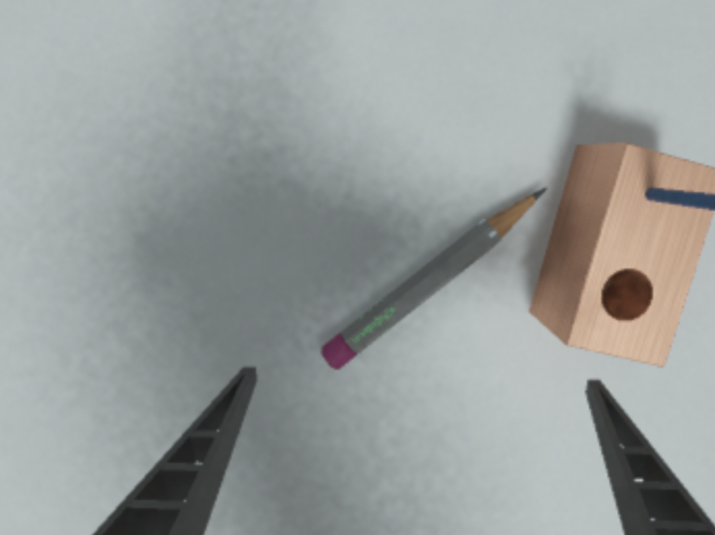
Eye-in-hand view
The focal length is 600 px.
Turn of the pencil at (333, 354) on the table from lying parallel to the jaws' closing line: 40°
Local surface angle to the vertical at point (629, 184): 90°
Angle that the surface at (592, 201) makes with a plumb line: 0°
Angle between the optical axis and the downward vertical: 11°
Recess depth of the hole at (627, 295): 1.2 inches
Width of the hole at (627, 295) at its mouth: 0.7 inches
